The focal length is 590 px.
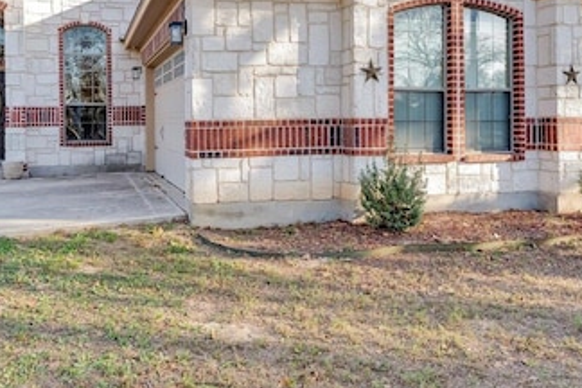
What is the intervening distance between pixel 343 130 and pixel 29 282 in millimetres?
4420

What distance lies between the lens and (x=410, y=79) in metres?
8.15

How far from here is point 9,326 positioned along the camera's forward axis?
4.02 meters

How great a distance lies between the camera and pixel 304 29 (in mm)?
7546

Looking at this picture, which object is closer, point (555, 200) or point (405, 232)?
point (405, 232)

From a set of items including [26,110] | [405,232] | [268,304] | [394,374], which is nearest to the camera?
[394,374]

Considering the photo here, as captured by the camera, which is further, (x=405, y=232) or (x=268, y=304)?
(x=405, y=232)

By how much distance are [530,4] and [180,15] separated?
499 cm

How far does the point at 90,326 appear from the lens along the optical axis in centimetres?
409

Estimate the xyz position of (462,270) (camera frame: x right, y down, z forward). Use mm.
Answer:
(1648, 727, 6055)

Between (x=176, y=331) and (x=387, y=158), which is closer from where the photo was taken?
(x=176, y=331)

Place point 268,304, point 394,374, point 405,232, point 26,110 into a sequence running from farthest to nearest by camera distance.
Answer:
point 26,110 > point 405,232 > point 268,304 > point 394,374

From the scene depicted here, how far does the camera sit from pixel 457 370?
369 centimetres

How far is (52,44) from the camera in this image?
1271 centimetres

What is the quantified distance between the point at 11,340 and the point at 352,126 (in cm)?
498

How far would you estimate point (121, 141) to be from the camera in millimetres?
13541

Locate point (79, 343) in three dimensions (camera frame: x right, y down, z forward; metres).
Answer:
(-1.38, 0.97, 3.76)

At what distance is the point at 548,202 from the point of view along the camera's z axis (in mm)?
8853

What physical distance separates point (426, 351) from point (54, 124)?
36.6 feet

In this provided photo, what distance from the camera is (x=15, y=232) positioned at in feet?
22.1

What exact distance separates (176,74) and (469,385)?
7.61m

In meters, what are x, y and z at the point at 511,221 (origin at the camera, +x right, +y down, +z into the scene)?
(2.84, 0.34, 8.13)

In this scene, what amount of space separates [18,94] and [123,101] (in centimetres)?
237
